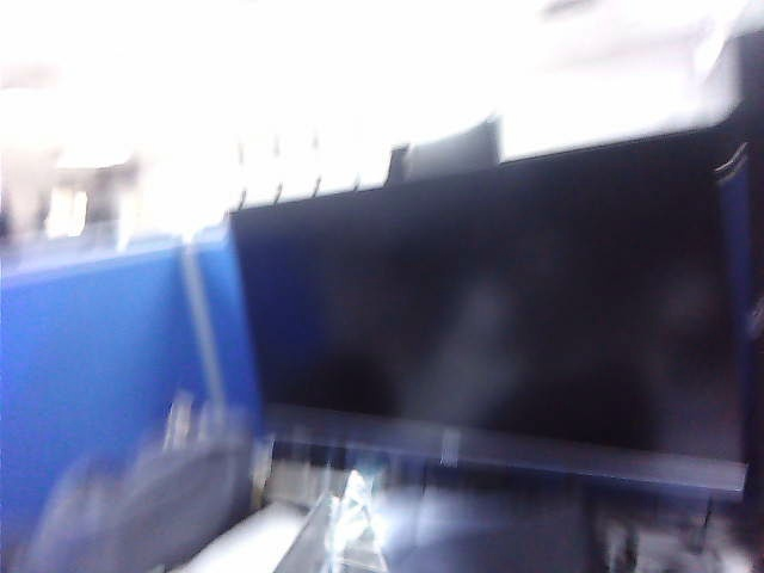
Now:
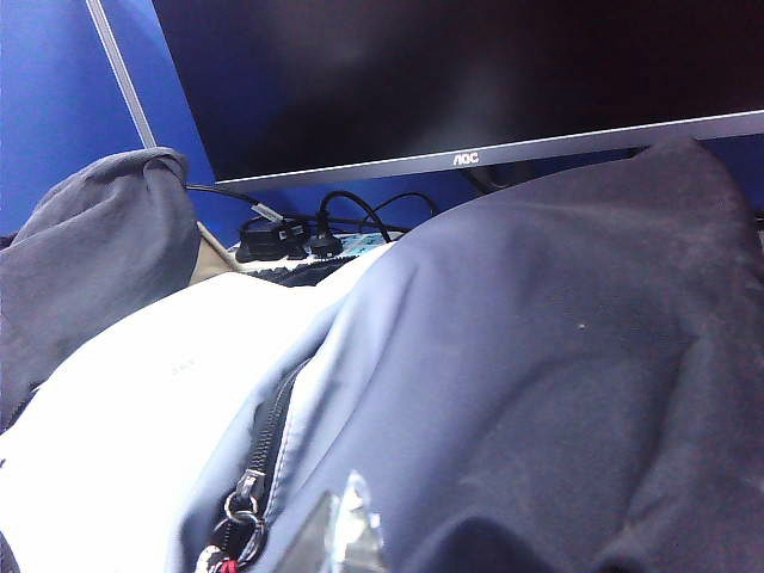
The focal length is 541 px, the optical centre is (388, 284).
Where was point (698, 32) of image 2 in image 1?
[605, 404]
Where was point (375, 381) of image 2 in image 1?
out of view
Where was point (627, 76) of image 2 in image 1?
[561, 418]
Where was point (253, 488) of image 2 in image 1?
out of view
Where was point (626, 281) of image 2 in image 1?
out of view
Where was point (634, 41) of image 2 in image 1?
[565, 398]
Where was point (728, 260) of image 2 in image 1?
out of view
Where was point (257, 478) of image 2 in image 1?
out of view
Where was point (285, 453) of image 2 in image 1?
out of view
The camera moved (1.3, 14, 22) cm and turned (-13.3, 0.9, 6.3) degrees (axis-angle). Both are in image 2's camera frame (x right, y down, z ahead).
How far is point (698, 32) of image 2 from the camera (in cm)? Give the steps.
Same point in image 1: (605, 404)
Lens distortion: small
With the camera's turn undone = (605, 404) rotated by (13.3, -0.9, -6.3) degrees = (596, 253)
Parallax in y = 253 − 32 = 221 px
Pixels from centre = 253 − 284 = -31 px
Depth = (focal length × move down − pixels from centre × move ahead) / parallax = (541 × 14 − (-31) × 22) / 221 = (7574 − (-682)) / 221 = 8256 / 221 = 37.4 cm
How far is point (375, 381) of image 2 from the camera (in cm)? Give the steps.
Same point in image 1: out of view, so can't triangulate
Depth by eye ≈ 22.0 cm
